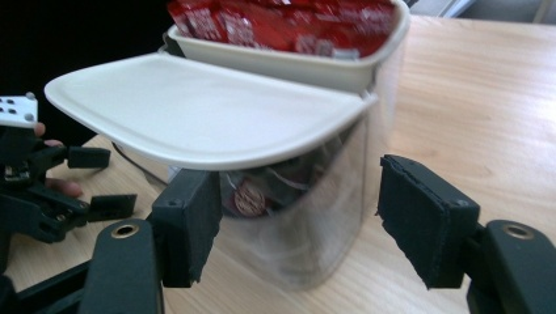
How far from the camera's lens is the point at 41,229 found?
0.222 m

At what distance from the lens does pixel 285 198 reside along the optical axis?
0.140 metres

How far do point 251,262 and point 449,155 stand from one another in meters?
0.190

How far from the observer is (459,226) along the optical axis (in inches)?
2.79

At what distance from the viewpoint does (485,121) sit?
0.262 m

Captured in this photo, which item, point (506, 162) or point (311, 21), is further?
point (506, 162)

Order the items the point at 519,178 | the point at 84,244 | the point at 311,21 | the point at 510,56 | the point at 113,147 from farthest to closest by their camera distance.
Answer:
the point at 113,147
the point at 510,56
the point at 84,244
the point at 519,178
the point at 311,21

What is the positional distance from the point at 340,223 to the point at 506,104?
0.726ft

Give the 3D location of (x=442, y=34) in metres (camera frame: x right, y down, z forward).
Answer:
(0.217, -0.161, 0.372)

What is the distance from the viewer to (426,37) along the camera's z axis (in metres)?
0.376

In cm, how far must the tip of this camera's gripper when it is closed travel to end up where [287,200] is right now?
3.2

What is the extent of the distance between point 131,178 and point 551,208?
0.376 metres

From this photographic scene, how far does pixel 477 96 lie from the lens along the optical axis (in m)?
0.285

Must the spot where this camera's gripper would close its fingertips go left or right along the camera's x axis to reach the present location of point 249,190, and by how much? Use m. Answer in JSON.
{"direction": "left", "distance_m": 0.023}

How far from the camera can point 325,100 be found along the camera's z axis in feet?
0.439

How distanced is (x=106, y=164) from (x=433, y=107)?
0.368 m

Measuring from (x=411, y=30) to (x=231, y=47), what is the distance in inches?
13.18

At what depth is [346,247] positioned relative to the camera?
211mm

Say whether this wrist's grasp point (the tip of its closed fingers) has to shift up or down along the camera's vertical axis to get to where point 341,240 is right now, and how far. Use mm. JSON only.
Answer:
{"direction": "down", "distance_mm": 51}

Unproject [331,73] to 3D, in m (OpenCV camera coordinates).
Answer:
(0.025, -0.039, 0.132)

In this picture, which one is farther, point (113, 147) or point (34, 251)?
point (113, 147)

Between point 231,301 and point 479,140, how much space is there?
0.246 metres

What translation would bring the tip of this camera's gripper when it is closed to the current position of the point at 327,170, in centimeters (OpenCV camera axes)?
(1.6, 0.0, 2.8)

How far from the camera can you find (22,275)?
0.264 m

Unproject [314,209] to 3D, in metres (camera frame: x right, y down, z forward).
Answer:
(0.019, 0.028, 0.149)

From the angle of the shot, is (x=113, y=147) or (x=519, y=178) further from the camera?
(x=113, y=147)

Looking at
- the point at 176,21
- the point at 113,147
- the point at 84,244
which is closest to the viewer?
the point at 176,21
